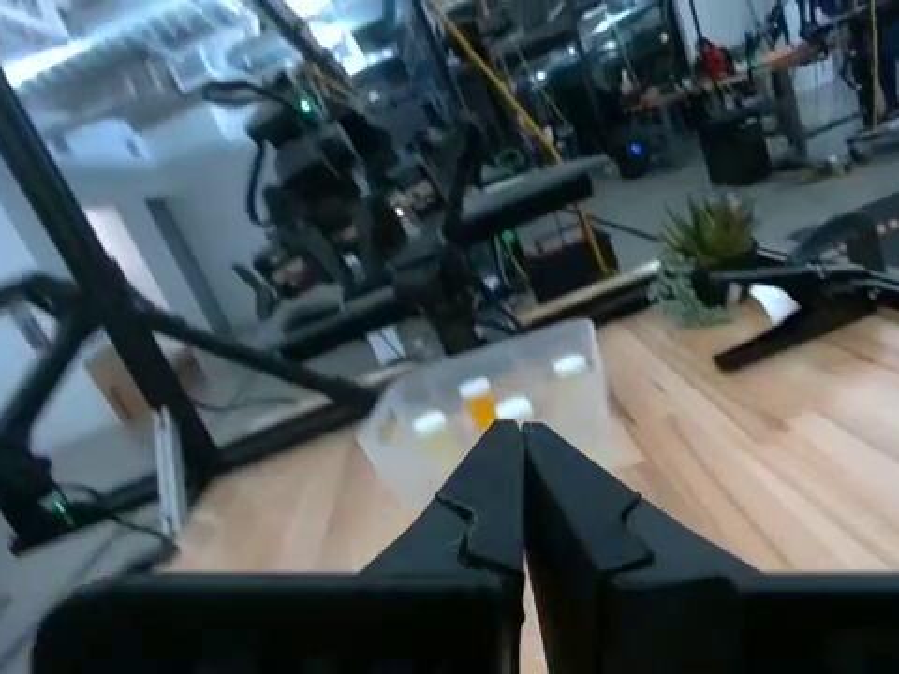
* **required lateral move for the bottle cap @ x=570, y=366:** right
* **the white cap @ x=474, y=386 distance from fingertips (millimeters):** 428
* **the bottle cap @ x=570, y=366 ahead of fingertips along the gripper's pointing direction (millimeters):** 356
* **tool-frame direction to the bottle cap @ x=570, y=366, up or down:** down
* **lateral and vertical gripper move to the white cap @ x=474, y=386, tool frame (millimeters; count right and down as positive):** [-5, 171]
